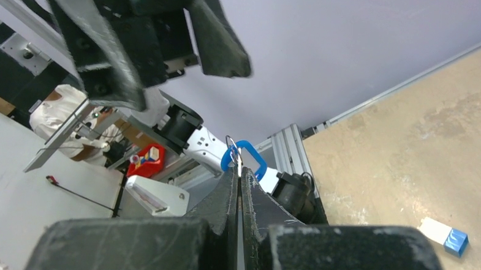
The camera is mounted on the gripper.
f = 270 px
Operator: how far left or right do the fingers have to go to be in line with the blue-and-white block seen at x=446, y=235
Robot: right: 32.4 centimetres
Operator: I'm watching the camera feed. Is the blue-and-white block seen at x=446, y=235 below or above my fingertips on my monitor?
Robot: below
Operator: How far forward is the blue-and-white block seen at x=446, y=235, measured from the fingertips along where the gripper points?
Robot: around 9.3 centimetres
